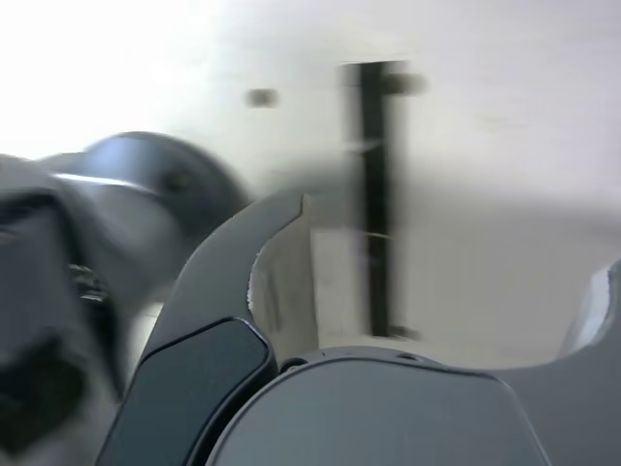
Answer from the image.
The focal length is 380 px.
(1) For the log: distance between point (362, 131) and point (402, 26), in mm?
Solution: They're about 45 millimetres apart.
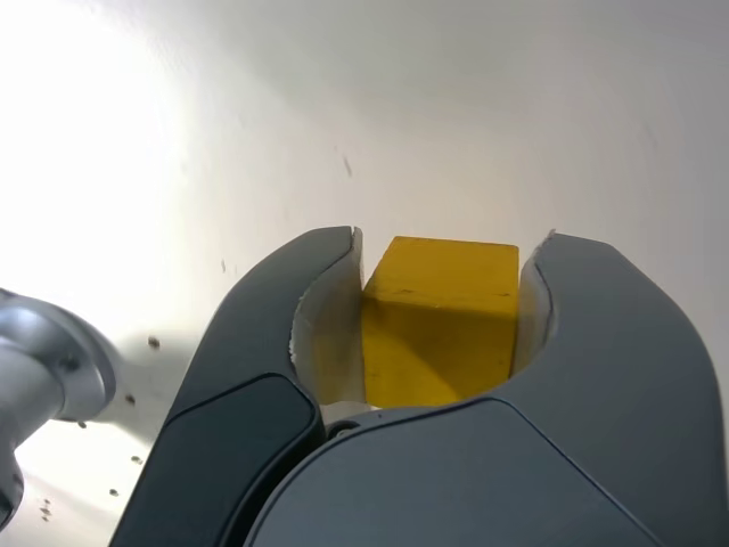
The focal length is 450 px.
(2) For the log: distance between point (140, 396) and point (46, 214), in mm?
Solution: They're about 139 millimetres apart.
